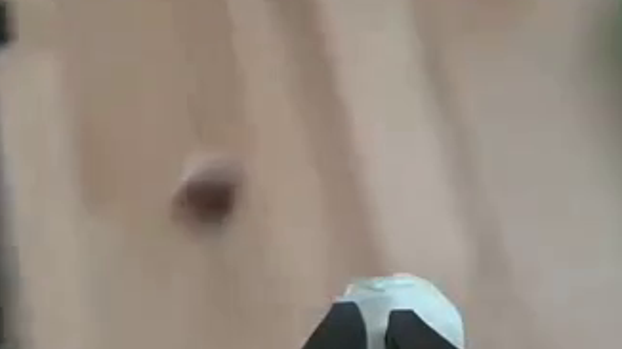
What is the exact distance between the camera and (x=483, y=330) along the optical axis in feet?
0.800

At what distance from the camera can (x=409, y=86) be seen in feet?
0.918

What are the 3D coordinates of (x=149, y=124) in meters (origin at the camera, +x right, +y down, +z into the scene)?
(-0.078, -0.023, 0.306)

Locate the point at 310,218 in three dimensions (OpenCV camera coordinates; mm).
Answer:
(0, 20, 274)

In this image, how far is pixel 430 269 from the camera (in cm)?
25.6

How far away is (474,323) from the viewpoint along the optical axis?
0.806ft

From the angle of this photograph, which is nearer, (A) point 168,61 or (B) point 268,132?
(B) point 268,132

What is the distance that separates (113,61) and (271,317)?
6.07 inches

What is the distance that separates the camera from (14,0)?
1.138 feet

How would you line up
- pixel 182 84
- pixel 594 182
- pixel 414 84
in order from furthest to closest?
1. pixel 182 84
2. pixel 414 84
3. pixel 594 182

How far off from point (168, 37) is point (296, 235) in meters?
0.123

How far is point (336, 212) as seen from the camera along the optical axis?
0.892 feet

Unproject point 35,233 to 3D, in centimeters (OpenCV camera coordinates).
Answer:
(-13.4, 2.9, 30.5)

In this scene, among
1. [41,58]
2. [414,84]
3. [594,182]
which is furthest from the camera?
[41,58]

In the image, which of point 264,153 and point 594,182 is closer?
point 594,182

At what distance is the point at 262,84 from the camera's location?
0.297 meters

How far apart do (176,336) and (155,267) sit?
0.110ft

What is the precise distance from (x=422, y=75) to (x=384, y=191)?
56 millimetres

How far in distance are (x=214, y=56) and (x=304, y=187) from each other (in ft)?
0.269

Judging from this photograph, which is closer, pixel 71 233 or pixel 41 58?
pixel 71 233

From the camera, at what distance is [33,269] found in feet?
0.982

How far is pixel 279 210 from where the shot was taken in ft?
0.913

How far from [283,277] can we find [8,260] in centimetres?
14.0
